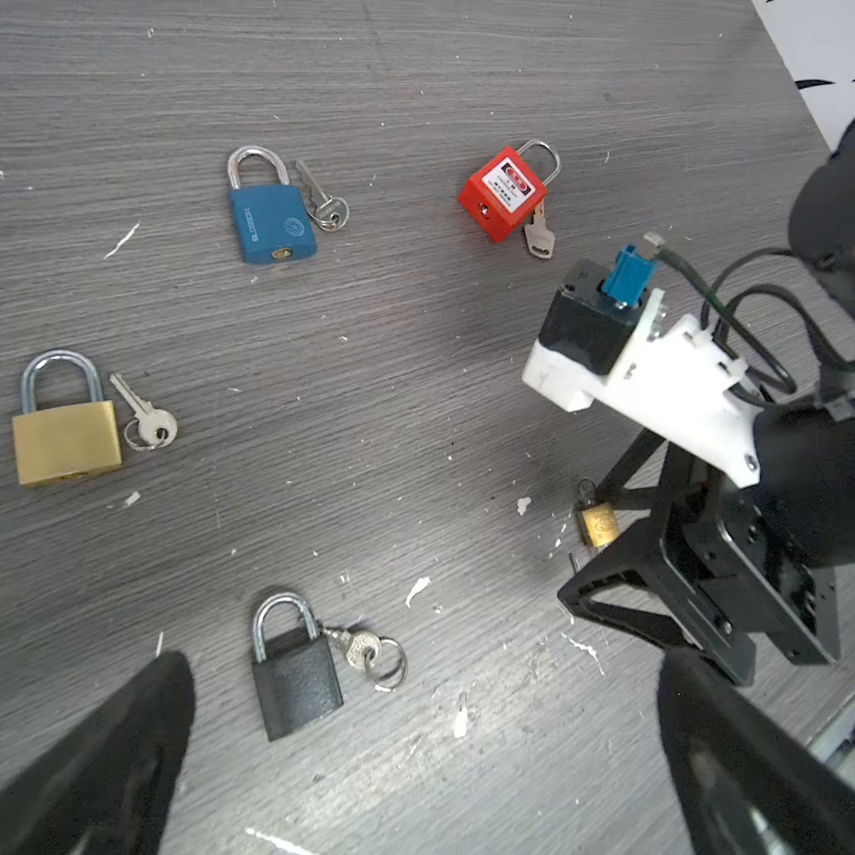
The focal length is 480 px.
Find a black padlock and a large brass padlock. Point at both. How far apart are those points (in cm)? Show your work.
Black padlock: at (295, 678), depth ≈ 19.8 cm
Large brass padlock: at (62, 437), depth ≈ 19.4 cm
Difference in the image plane ≈ 13.3 cm
Depth difference = 19.8 - 19.4 = 0.4 cm
Straight-line distance = √(difference in the image plane² + depth difference²) = √(13.3² + 0.4²) = 13.3 cm
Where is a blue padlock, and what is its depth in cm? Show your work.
Location: (276, 236)
Edges: (233, 212), (300, 195)
Span in pixels = √((300 - 233)² + (212 - 195)²) = 69 px
Real span ≈ 3.6 cm
Depth = focal length · real span / span in pixels = 480 · 3.6 / 69 = 25.0 cm
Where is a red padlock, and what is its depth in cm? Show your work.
Location: (504, 191)
Edges: (493, 160), (534, 209)
Span in pixels = √((534 - 493)² + (209 - 160)²) = 64 px
Real span ≈ 3.9 cm
Depth = focal length · real span / span in pixels = 480 · 3.9 / 64 = 29.2 cm
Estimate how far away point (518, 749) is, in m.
0.235
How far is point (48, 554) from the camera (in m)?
0.190
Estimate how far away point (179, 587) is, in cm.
20.3
